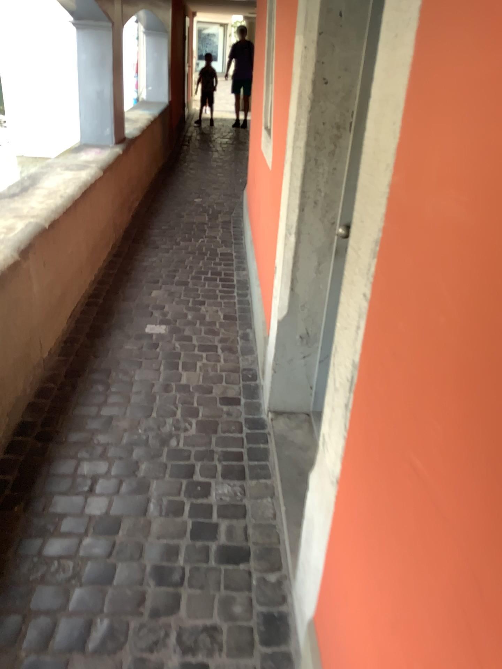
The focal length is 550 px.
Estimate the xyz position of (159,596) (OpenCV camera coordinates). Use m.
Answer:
(-0.26, 0.78, 1.60)

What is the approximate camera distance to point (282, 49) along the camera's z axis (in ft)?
10.4

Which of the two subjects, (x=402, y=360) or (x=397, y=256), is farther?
(x=397, y=256)

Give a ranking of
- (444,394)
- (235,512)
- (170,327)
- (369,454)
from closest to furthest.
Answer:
(444,394) → (369,454) → (235,512) → (170,327)

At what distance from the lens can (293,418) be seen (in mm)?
2357

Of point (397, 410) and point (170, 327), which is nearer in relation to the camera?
point (397, 410)

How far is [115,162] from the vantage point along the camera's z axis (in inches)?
158

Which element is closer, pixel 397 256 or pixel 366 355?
pixel 397 256

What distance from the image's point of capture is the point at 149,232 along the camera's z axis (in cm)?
446

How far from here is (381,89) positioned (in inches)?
35.3

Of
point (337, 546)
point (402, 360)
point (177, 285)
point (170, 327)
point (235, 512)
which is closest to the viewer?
point (402, 360)

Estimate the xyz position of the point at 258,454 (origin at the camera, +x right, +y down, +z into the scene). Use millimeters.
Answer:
(35, 503, 2182)

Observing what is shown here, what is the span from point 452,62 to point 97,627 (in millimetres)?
1562

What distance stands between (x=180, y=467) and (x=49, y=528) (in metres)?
0.50

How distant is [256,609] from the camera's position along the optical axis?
1.59m

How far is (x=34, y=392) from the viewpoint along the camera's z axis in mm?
2402

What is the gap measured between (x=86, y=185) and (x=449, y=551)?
3.09 metres

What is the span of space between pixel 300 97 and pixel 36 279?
136 cm

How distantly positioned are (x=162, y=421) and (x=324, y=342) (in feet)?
2.47

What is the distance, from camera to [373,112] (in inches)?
36.7

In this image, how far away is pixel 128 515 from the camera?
6.11ft

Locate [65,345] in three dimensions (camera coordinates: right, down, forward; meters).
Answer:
(-0.94, 0.09, 2.82)

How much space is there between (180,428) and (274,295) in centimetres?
71
